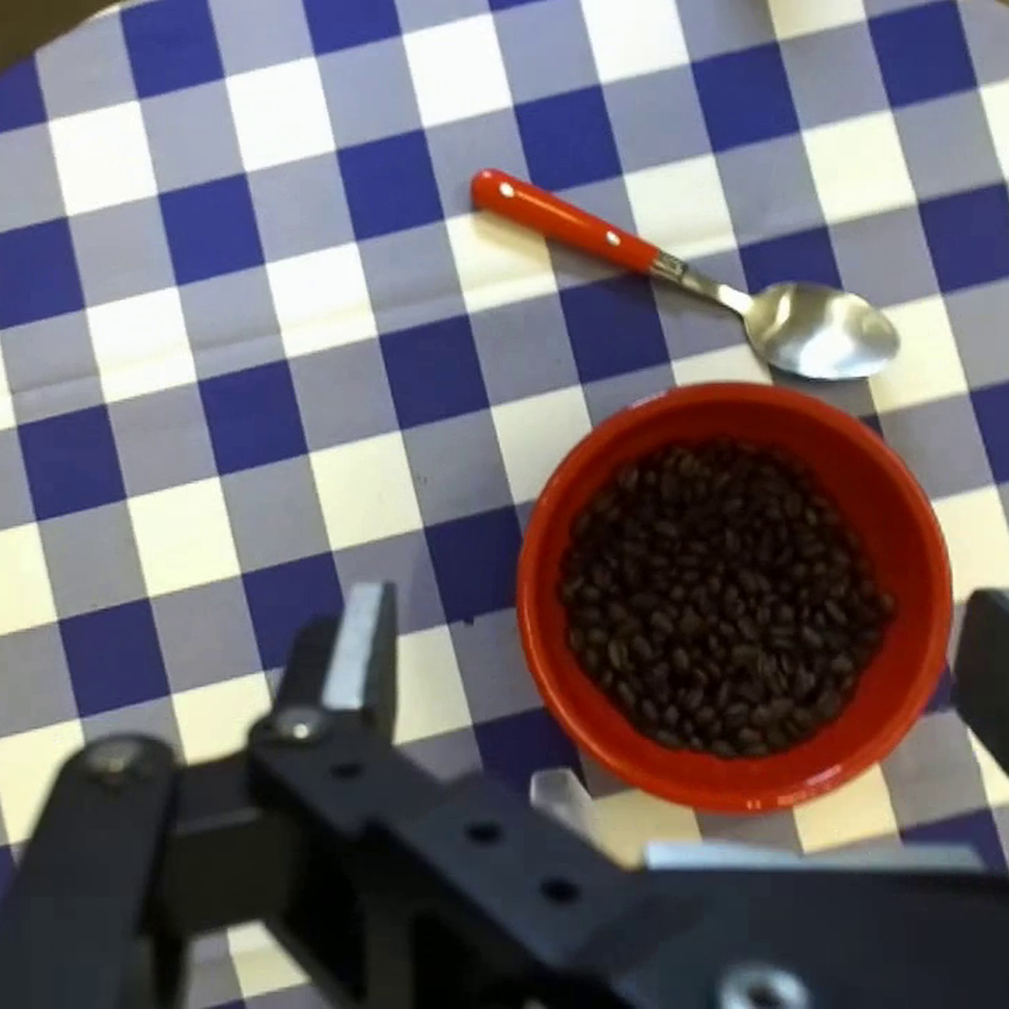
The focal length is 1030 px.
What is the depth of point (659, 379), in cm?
44.9
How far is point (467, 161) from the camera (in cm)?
45.6
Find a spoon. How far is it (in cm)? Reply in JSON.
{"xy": [819, 331], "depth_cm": 44.7}
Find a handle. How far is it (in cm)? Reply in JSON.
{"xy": [508, 194], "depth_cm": 44.3}
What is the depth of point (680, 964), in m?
0.073
